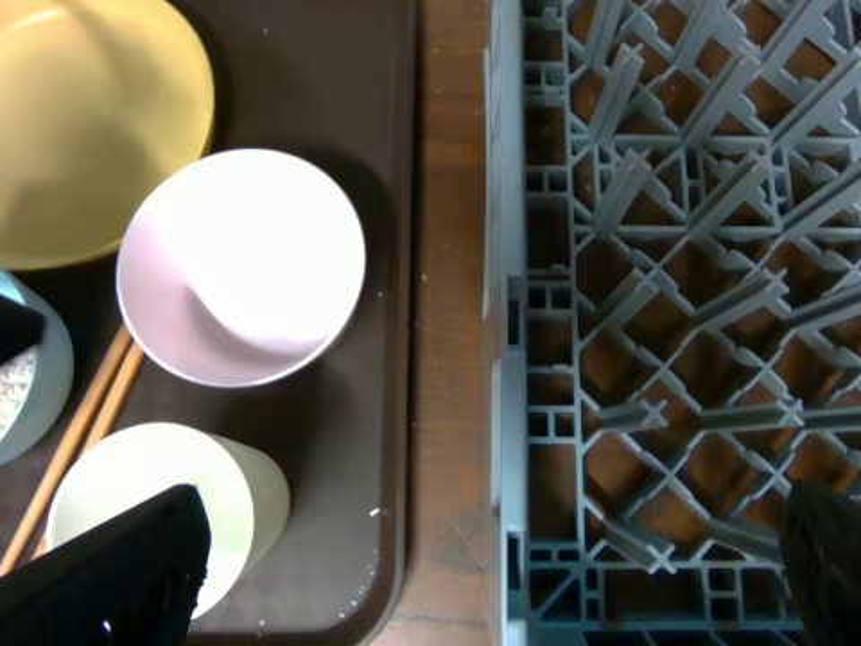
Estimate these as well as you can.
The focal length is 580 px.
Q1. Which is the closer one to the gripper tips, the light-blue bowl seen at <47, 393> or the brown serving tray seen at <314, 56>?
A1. The light-blue bowl

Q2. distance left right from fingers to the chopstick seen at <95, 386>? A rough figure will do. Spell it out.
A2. Twenty-one centimetres to the left

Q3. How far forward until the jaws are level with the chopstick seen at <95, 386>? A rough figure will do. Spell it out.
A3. Nineteen centimetres

